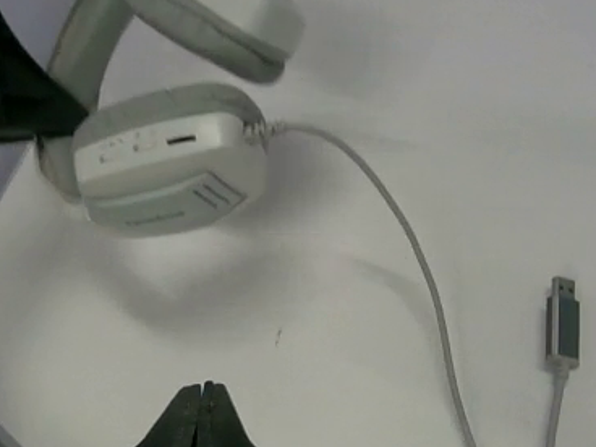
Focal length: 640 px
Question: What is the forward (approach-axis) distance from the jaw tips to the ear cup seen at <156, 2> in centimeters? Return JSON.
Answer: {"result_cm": 26.7}

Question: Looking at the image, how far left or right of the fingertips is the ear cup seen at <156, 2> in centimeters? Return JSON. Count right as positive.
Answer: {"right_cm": -3.1}

